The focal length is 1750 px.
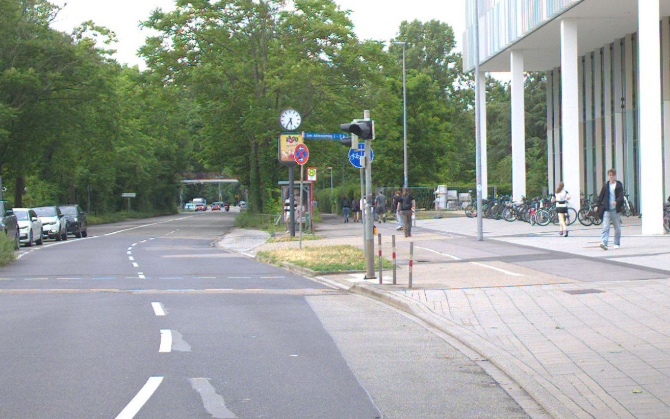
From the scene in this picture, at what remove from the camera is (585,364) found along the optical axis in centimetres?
1563

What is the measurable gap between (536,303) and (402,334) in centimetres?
406

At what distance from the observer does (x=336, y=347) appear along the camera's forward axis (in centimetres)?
1830

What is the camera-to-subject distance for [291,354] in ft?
57.3

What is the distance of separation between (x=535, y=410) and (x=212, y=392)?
270 cm

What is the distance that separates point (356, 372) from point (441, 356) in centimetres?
208

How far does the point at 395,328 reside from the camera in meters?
21.1

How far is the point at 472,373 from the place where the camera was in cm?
1521

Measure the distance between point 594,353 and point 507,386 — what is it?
2544 mm

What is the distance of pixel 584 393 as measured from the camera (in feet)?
44.4

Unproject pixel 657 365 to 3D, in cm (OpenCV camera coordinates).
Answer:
(282, 135, 1519)

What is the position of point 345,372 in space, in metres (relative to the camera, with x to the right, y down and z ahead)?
(0.10, 1.45, 15.70)

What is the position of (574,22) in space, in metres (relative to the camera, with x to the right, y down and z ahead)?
(9.81, -7.59, 71.44)

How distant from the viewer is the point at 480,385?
14.6 metres

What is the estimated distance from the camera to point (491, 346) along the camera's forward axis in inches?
716

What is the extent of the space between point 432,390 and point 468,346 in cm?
440

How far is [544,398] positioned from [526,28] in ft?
215

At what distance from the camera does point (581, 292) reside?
25.0m
